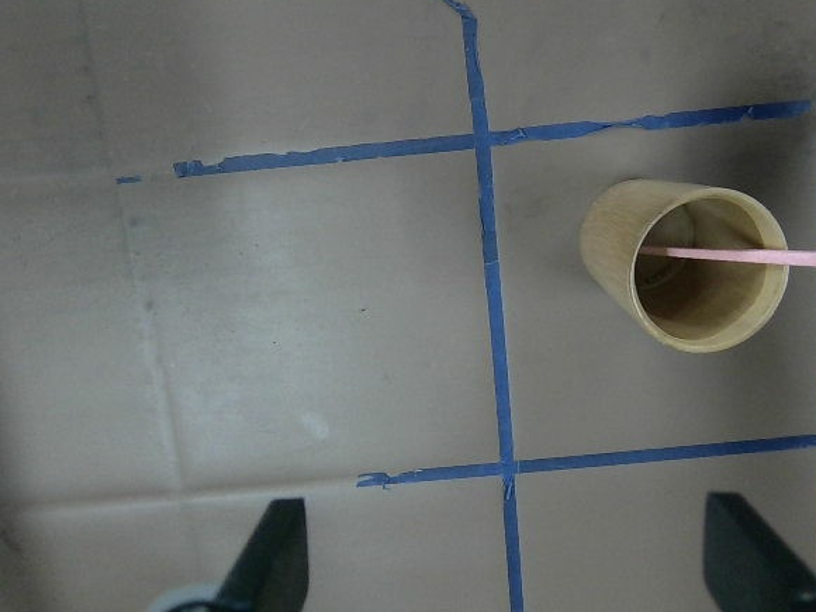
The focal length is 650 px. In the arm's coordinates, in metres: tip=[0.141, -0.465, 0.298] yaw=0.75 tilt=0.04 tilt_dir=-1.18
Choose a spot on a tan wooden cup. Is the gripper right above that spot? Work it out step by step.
Tan wooden cup: at (698, 306)
Where the gripper would land: (477, 301)
Error right in the image ≈ 0.128 m
Error up in the image ≈ 0.009 m
Image right, in the arm's axes = (cos(yaw), sin(yaw)) = (cos(0.75), sin(0.75)) = (0.732, 0.682)
Image up, in the arm's axes = (-sin(yaw), cos(yaw)) = (-0.682, 0.732)
Move = error right × image right + error up × image up = 0.128 × (0.732, 0.682) + 0.009 × (-0.682, 0.732) = (0.088, 0.094) m
New position = tip + move = (0.141, -0.465) + (0.088, 0.094) = (0.229, -0.371) m
Distance to move = √(0.088² + 0.094²) = 0.129 m
Lined up (within 0.02 m)? 0.129 ≥ 0.02, so no
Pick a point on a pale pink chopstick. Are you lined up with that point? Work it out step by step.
Pale pink chopstick: at (767, 256)
Where the gripper would land: (477, 301)
Error right in the image ≈ 0.143 m
Error up in the image ≈ 0.043 m
Image right, in the arm's axes = (cos(yaw), sin(yaw)) = (cos(0.75), sin(0.75)) = (0.732, 0.682)
Image up, in the arm's axes = (-sin(yaw), cos(yaw)) = (-0.682, 0.732)
Move = error right × image right + error up × image up = 0.143 × (0.732, 0.682) + 0.043 × (-0.682, 0.732) = (0.075, 0.129) m
New position = tip + move = (0.141, -0.465) + (0.075, 0.129) = (0.216, -0.336) m
Distance to move = √(0.075² + 0.129²) = 0.149 m
Lined up (within 0.02 m)? 0.149 ≥ 0.02, so no
